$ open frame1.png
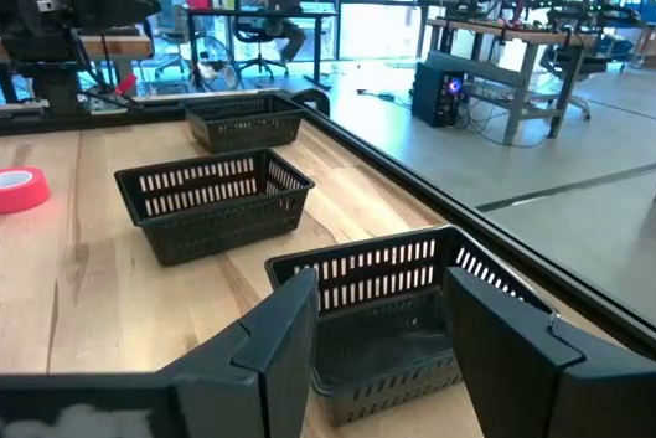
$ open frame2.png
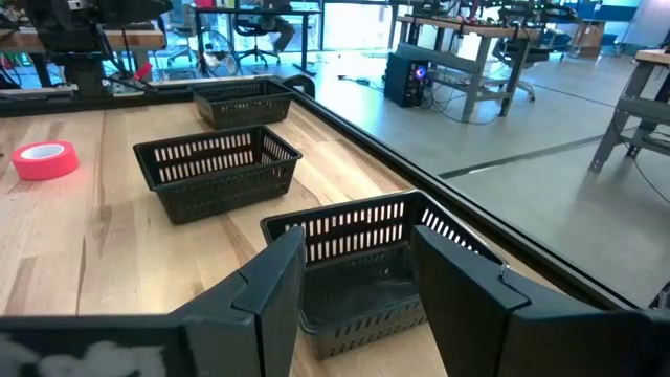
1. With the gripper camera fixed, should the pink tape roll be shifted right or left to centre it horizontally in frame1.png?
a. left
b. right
b.
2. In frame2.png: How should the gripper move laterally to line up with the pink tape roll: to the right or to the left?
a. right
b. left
b.
